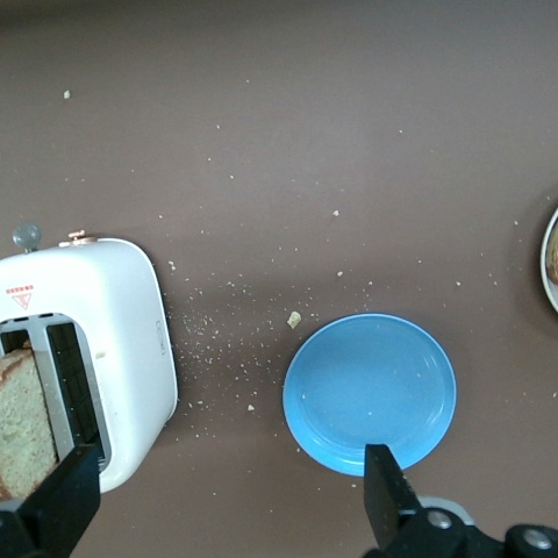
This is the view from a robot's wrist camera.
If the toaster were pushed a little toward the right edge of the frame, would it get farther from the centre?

No.

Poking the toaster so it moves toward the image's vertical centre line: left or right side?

Left.

